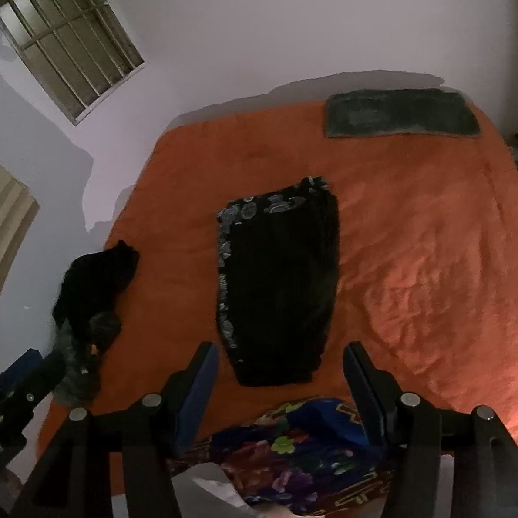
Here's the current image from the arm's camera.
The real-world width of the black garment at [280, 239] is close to 28.1cm.
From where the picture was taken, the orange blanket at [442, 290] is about 49.5cm away.
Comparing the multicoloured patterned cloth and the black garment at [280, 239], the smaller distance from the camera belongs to the multicoloured patterned cloth.
